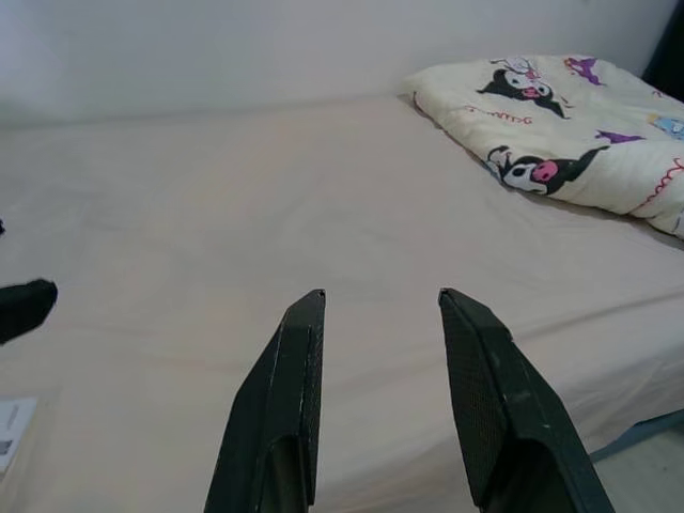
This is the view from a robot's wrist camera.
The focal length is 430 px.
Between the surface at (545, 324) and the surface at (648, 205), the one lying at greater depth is the surface at (648, 205).
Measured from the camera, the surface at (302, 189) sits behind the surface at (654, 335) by 8 inches.
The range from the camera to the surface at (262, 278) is 24 inches.
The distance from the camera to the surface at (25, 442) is 17 inches.
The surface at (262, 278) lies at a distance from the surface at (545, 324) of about 15 inches.
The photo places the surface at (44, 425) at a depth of 17 inches.
